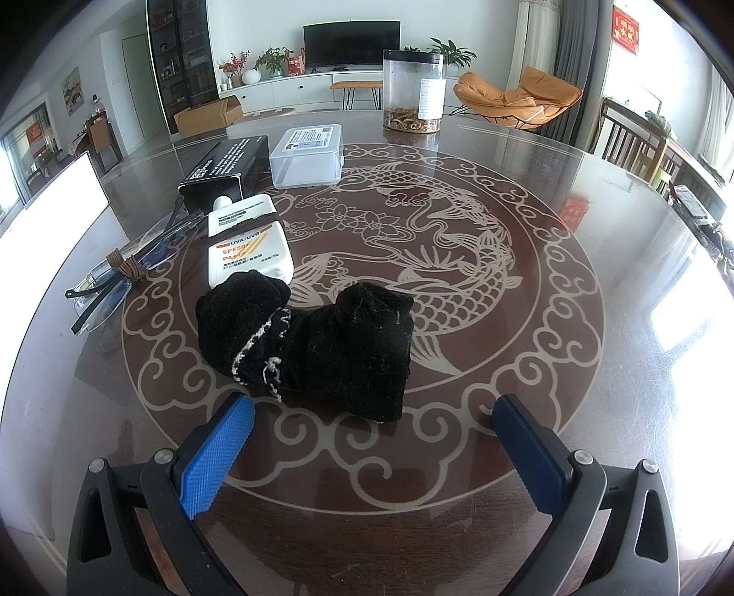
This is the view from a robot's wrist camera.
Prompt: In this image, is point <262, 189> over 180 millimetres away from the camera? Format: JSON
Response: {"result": true}

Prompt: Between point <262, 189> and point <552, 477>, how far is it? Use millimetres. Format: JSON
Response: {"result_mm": 278}

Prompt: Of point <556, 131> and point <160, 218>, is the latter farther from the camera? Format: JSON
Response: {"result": false}

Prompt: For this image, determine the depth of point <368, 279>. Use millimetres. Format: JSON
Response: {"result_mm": 160}

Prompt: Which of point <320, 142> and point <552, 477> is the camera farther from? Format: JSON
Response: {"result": "point <320, 142>"}

